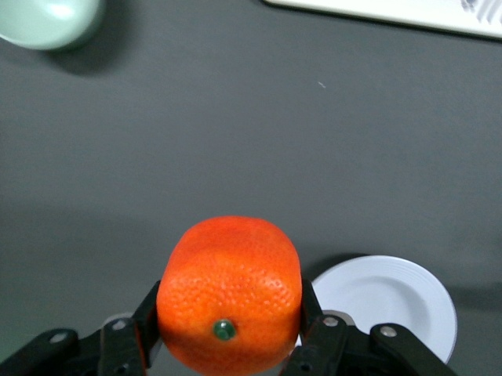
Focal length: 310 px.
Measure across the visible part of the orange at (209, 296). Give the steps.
Physical size ≈ 6.3 cm
Edges: (157, 296), (300, 296)
Size in the image = 300 − 157 = 143 px
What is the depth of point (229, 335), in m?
0.12
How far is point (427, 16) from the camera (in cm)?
35.8
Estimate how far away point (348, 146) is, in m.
0.39
